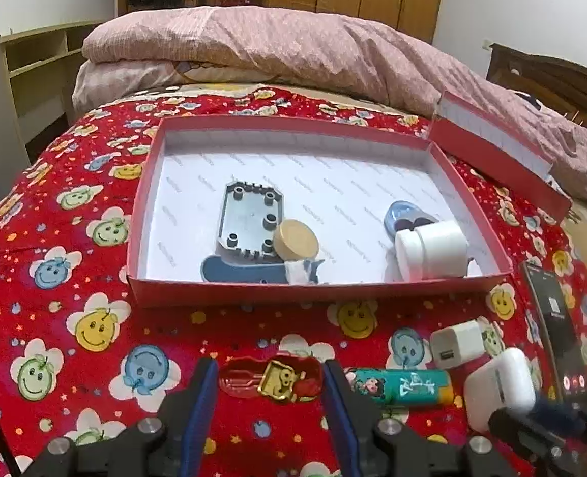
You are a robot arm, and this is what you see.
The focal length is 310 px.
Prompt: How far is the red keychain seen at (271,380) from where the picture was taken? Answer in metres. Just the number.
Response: 0.106

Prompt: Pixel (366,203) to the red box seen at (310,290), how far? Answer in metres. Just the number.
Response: 0.125

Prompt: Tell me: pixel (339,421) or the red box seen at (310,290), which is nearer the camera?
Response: pixel (339,421)

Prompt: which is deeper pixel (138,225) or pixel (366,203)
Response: pixel (366,203)

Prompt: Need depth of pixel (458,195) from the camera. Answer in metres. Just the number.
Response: 0.282

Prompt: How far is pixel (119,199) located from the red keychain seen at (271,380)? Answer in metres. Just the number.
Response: 0.189

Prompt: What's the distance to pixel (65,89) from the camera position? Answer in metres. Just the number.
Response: 1.506

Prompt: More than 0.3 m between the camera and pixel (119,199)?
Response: no

